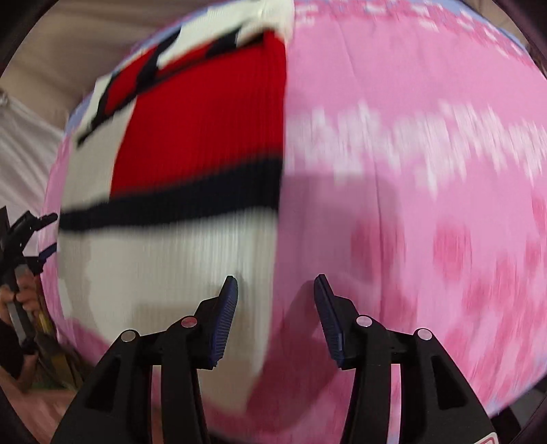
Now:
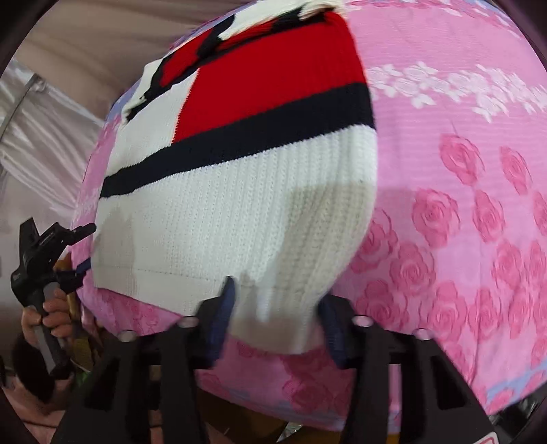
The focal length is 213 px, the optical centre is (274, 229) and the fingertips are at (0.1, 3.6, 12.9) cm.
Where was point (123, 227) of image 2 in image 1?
[81, 266]
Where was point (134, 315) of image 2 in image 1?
[101, 348]
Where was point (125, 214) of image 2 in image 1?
[81, 256]
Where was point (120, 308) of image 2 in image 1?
[89, 340]
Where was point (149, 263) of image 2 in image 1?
[103, 308]
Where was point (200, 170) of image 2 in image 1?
[132, 239]
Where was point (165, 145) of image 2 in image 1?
[104, 197]
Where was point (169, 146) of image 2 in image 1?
[107, 200]
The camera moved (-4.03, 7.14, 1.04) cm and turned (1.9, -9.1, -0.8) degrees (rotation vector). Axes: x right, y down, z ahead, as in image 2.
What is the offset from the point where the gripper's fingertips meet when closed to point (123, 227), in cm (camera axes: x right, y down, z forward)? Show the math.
In image 1: (81, 266)
Lens distortion: too large to triangulate
Depth by eye ≈ 22.9 cm
Right of the camera ≈ -19.8 cm
Down from the camera ≈ -0.2 cm
Offset = (right, down, depth) − fingertips = (-19.8, -0.2, 22.9) − (0.1, 3.6, 12.9) = (-19.9, -3.8, 10.0) cm
Would the fingertips close on that exact spot? no
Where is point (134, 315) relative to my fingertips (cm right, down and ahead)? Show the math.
In image 1: (101, 348)
Lens distortion: too large to triangulate
Depth by eye ≈ 18.7 cm
Right of the camera ≈ -15.7 cm
Down from the camera ≈ 9.7 cm
Offset = (right, down, depth) − fingertips = (-15.7, 9.7, 18.7) − (0.1, 3.6, 12.9) = (-15.8, 6.1, 5.8) cm
Would the fingertips close on that exact spot? no
